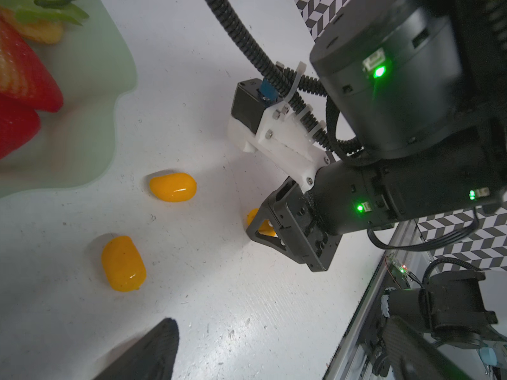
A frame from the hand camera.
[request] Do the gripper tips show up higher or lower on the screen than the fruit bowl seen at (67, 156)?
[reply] lower
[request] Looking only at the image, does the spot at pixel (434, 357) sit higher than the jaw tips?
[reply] no
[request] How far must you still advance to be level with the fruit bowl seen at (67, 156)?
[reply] approximately 67 mm
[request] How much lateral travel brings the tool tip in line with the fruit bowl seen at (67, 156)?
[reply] left 126 mm
